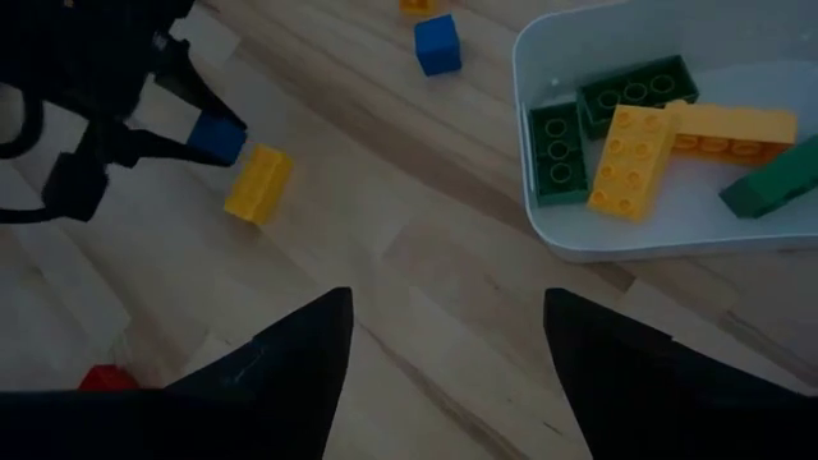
**If the yellow brick @ 743,136 were pushed toward the left edge of the photo, would it get horizontally farther from the dark green brick @ 560,174?**
no

**Scanning the image from left to right, is the yellow brick @ 743,136 passed before the dark green brick @ 560,174?**
no

**To make the small yellow block @ 251,203 as far from the camera as the yellow brick @ 743,136, which way would the small yellow block @ 251,203 need to move, away from the camera or toward the camera?**
toward the camera

**With x increasing rightward, is the step dx from the small yellow block @ 251,203 to the image centre positive?**
yes

**Gust hitting the small yellow block @ 251,203 on its outward-facing side: would it move left or right in the photo?**
right

